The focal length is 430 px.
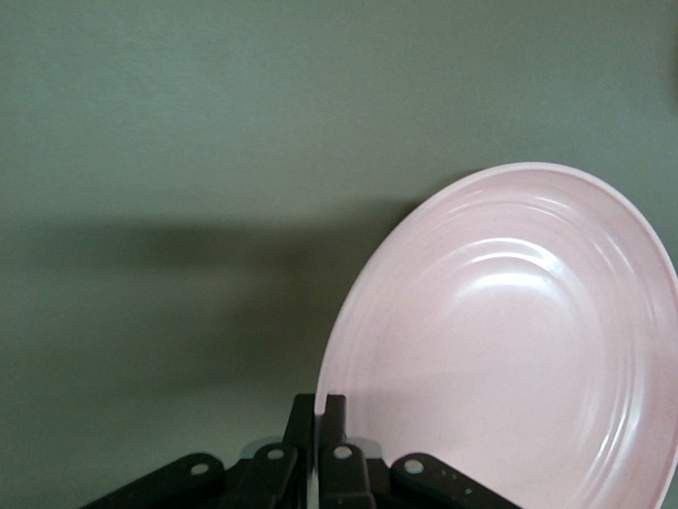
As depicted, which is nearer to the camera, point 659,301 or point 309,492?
point 309,492

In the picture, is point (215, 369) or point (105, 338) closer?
point (105, 338)

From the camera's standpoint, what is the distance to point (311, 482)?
14.0 cm

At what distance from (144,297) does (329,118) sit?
165 mm

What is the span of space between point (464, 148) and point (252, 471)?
27.6cm

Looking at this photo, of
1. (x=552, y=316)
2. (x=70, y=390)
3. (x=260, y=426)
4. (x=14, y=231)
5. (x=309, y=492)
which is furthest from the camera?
(x=260, y=426)

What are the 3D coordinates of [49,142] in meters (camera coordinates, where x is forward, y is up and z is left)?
(0.237, 0.061, 0.159)

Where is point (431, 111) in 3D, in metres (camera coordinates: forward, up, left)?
(0.306, 0.102, -0.066)

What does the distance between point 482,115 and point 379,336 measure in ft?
0.72

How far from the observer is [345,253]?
0.31 meters

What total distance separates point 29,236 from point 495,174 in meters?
0.25

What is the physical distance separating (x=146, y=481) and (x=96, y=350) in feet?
0.63

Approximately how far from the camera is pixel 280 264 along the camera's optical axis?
0.29m

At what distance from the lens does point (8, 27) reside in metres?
0.22

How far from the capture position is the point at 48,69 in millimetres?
230

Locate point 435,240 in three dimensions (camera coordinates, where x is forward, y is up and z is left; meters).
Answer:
(0.181, 0.006, -0.041)

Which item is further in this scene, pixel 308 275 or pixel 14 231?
pixel 308 275

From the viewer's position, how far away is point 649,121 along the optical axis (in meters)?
0.37

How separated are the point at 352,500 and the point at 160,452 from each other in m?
0.25

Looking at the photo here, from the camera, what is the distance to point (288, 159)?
280mm

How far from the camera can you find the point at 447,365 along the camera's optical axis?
18.6 centimetres

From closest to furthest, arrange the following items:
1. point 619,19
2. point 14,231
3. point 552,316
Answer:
1. point 552,316
2. point 14,231
3. point 619,19

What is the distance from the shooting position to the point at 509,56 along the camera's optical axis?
31.6 cm
